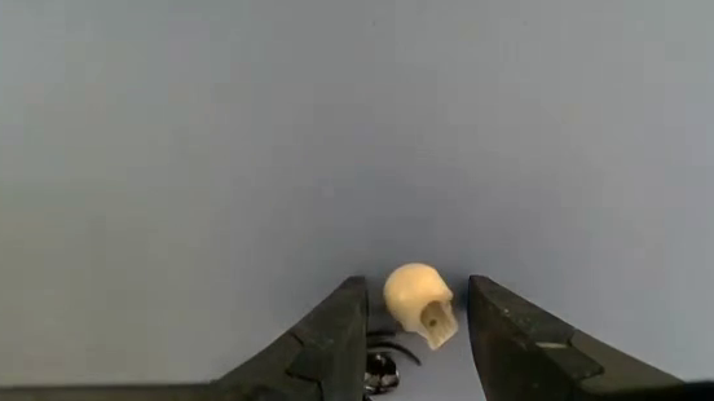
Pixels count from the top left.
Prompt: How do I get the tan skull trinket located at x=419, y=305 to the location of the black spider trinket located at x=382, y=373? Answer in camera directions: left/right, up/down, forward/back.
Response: 9 millimetres left, 22 millimetres down, 17 millimetres forward

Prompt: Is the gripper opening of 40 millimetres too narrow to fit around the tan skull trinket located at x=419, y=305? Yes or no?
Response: no

